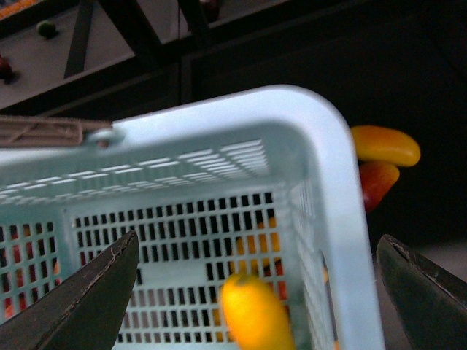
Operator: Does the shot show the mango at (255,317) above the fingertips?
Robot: No.
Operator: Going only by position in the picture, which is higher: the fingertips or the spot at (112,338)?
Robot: The fingertips.
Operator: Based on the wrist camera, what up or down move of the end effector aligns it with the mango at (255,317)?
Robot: 19.8 centimeters down.
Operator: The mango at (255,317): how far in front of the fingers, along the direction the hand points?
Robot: 10.7 centimeters.
